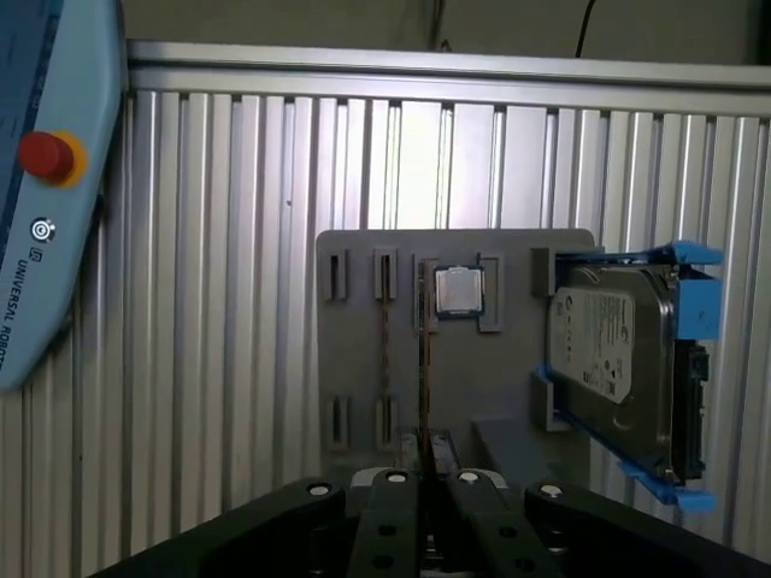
The square silver processor at pixel (459, 283) is at a depth of 34.1 cm.
Measured across, the square silver processor at pixel (459, 283) comes to 3.4 cm.
